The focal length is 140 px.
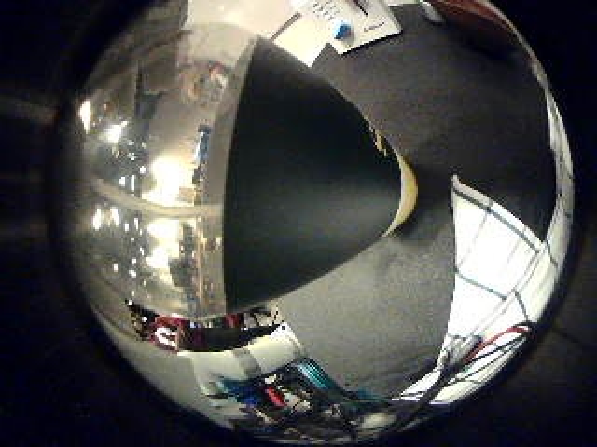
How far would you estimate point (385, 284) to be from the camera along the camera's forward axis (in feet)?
0.400

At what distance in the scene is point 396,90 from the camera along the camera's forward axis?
15.6 centimetres

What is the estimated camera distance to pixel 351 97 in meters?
0.212

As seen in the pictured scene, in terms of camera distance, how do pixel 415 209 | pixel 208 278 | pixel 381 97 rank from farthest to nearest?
pixel 381 97 → pixel 415 209 → pixel 208 278

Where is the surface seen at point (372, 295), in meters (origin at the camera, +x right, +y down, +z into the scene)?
(0.061, 0.119, 0.127)

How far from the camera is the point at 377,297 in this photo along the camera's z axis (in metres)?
0.122

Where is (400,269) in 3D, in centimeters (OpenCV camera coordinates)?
(8.4, 8.1, 11.7)

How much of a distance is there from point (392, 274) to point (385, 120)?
18.6cm

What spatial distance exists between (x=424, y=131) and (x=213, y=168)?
0.607 feet

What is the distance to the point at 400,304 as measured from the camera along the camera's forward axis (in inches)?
4.08

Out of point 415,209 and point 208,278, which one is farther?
point 415,209

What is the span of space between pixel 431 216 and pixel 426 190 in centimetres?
2.6

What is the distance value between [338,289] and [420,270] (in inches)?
4.08

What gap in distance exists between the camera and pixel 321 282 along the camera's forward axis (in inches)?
6.91

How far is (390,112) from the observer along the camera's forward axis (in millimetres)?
159

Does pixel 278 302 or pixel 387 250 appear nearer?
pixel 387 250

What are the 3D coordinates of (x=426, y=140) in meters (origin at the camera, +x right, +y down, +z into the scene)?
(0.119, -0.053, 0.124)

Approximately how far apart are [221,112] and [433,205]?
0.159 m

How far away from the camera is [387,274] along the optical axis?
0.124 metres

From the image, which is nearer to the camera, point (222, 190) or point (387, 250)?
point (222, 190)

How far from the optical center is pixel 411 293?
0.101 metres

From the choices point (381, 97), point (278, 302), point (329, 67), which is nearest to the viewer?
point (381, 97)
